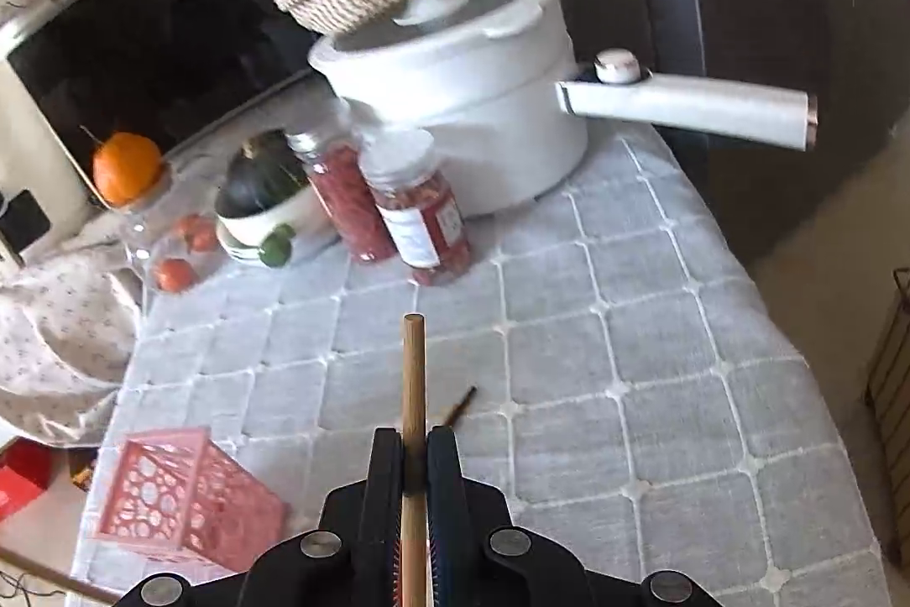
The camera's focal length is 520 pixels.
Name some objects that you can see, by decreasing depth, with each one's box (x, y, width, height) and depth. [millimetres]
glass jar: [118, 168, 99, 124]; 536 mm
dark green squash: [216, 129, 92, 89]; 482 mm
white bowl: [217, 185, 115, 62]; 468 mm
orange fruit: [92, 132, 71, 75]; 461 mm
glass jar: [287, 97, 109, 165]; 388 mm
glass jar: [360, 129, 111, 156]; 373 mm
pink plastic basket: [95, 428, 191, 144]; 315 mm

